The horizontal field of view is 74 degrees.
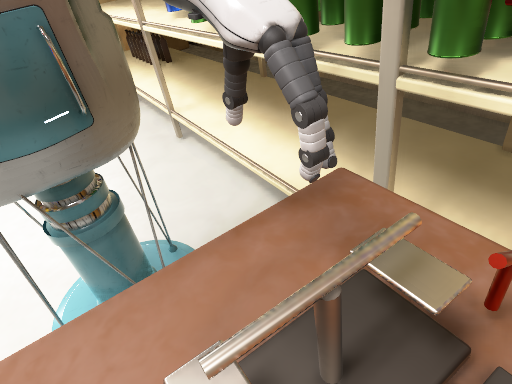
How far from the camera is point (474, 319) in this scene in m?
0.269

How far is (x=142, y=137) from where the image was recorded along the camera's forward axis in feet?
8.160

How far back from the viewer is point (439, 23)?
609 millimetres

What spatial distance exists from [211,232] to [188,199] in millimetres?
315

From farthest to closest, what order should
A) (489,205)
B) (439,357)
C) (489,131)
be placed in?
1. (489,131)
2. (489,205)
3. (439,357)

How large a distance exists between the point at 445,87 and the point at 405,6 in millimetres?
170

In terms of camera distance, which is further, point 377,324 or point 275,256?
point 275,256

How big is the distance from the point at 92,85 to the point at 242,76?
386mm

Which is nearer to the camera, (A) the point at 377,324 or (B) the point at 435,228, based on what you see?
(A) the point at 377,324

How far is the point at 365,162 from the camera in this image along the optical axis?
1.429 metres

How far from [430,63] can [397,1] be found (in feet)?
0.579

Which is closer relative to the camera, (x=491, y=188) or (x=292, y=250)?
(x=292, y=250)

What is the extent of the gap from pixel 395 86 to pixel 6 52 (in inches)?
27.29

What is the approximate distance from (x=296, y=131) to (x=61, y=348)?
1.566 meters

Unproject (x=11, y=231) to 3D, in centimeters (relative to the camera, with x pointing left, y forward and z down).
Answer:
(129.1, 178.1, 20.9)

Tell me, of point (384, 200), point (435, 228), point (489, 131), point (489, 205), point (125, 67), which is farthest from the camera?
point (489, 131)

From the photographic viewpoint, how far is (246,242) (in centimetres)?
37.9

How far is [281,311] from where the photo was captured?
0.165 metres

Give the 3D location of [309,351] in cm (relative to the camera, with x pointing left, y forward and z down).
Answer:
(-4.0, 25.4, 12.0)

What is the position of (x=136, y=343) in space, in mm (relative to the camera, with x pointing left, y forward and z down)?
(106, 300, 135)

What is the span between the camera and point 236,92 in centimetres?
29.2

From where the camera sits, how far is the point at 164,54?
3327mm

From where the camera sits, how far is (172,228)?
158.9 cm
